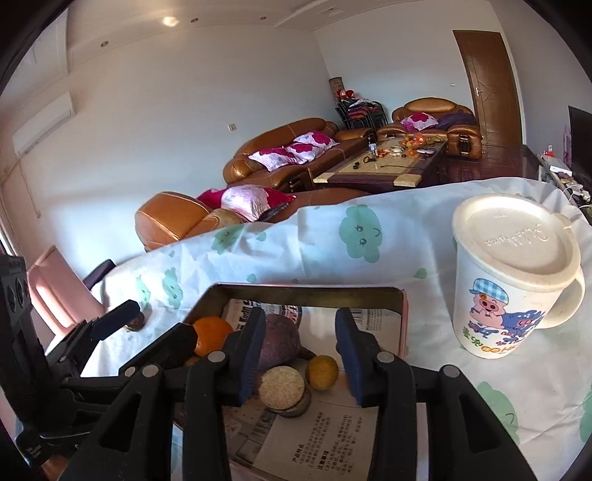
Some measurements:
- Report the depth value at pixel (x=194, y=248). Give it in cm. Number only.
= 30.9
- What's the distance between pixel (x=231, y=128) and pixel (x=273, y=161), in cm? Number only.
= 89.1
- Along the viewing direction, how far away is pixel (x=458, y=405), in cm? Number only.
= 4.4
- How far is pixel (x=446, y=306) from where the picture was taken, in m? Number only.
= 0.173
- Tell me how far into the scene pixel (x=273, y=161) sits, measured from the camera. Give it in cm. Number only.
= 226.4
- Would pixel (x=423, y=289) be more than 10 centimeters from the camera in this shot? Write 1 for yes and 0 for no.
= 1
